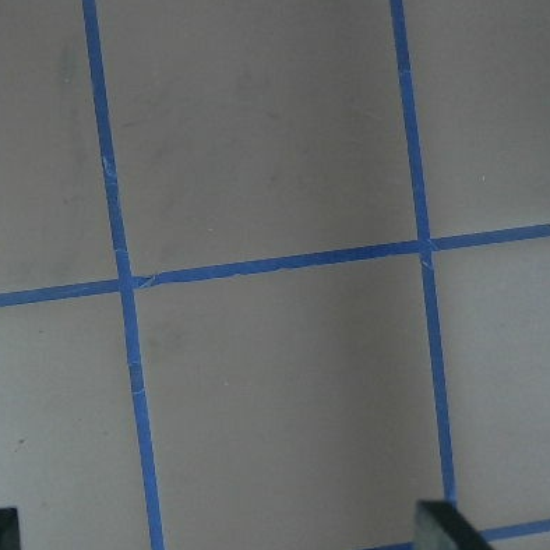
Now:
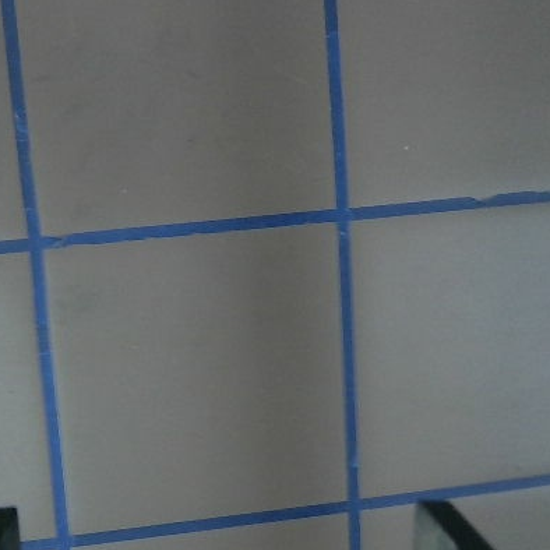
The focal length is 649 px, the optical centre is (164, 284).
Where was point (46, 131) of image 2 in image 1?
[135, 176]
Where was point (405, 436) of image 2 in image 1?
[502, 466]
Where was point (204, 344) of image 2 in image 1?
[295, 378]
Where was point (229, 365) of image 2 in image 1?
[321, 398]
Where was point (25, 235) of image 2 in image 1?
[116, 275]
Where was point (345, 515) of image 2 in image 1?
out of view
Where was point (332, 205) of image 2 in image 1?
[414, 237]
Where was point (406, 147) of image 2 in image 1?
[484, 176]
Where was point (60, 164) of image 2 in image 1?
[149, 206]
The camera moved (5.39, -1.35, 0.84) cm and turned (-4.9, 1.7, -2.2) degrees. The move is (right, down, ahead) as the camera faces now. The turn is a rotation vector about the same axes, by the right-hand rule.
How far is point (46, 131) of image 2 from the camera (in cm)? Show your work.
Same point in image 1: (135, 176)
Lens distortion: small
With the camera's turn undone = (135, 176) rotated by (4.9, -1.7, 2.2) degrees = (120, 116)
Parallax in x = 120 − 46 = 74 px
Pixels from centre = 120 − 164 = -44 px
Depth = (focal length × move right − pixels from centre × move ahead) ÷ parallax = (649 × 5.39 − (-44) × 0.84) ÷ 74 = (3498.11 − (-36.96)) ÷ 74 = 3535.07 ÷ 74 = 47.8 cm
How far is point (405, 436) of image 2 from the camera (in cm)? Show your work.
Same point in image 1: (502, 466)
Lens distortion: small
With the camera's turn undone = (502, 466) rotated by (4.9, -1.7, 2.2) degrees = (465, 417)
Parallax in x = 465 − 405 = 60 px
Pixels from centre = 465 − 164 = 301 px
Depth = (focal length × move right − pixels from centre × move ahead) ÷ parallax = (649 × 5.39 − 301 × 0.84) ÷ 60 = (3498.11 − 252.84) ÷ 60 = 3245.27 ÷ 60 = 54.1 cm
